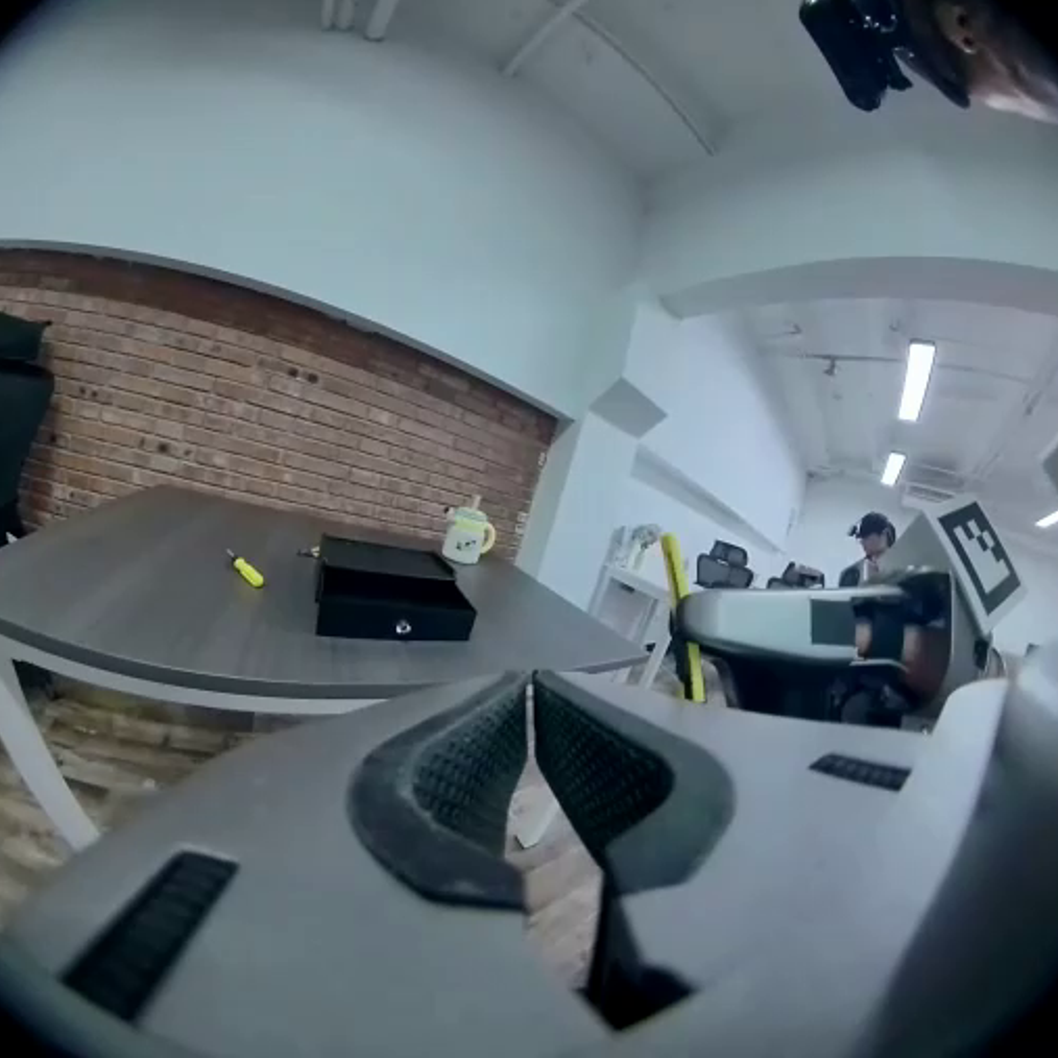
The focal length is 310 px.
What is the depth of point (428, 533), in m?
1.28
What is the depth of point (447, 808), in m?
0.06
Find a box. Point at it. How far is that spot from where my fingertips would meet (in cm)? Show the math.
Where the fingertips would meet: at (543, 664), depth ≈ 11.0 cm
Box: at (391, 591), depth ≈ 52.1 cm
Ahead = object depth - fingertip depth = 52.1 - 11.0 = 41.1 cm
Right of the fingertips ≈ -23.6 cm
Down from the fingertips ≈ 7.2 cm
Total distance = √(ahead² + right² + down²) = √(41.1² + (-23.6)² + 7.2²) = 47.9 cm
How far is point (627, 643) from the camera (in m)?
0.68
